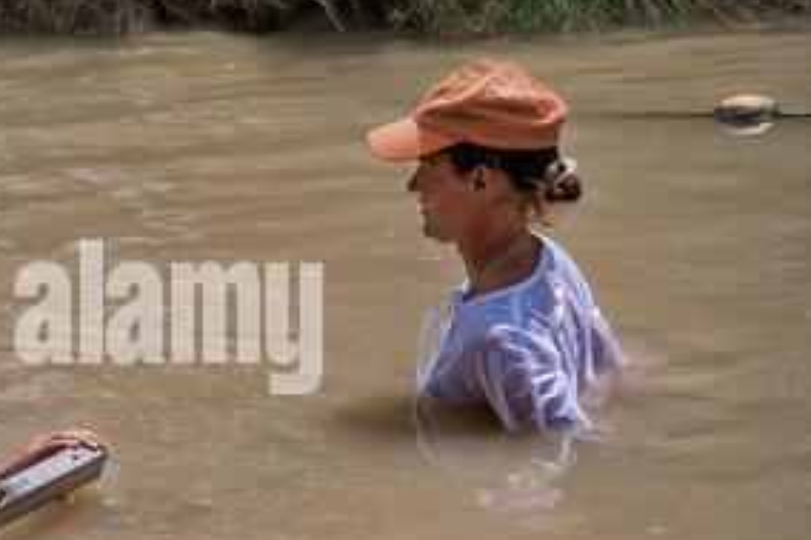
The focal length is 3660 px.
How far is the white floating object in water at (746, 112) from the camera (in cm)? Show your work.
Endpoints: (713, 113), (780, 113)
Real span ≈ 24.4 cm
Apparent span = 780 - 713 = 67 px
Depth = focal length × real span / apparent span = 3660 × 24.4 / 67 = 1332.9 cm
